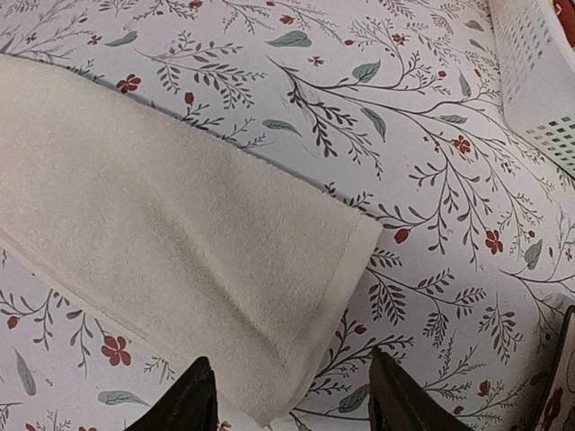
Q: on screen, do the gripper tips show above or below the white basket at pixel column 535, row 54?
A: below
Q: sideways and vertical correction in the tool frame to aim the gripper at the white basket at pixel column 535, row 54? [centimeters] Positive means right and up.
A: (+18, +13)
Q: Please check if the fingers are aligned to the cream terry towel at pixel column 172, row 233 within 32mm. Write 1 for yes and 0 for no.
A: 0
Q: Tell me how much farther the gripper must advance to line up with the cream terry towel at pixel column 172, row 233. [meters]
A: 0.08
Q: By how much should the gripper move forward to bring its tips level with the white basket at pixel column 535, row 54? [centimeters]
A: 12
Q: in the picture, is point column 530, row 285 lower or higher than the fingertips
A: higher
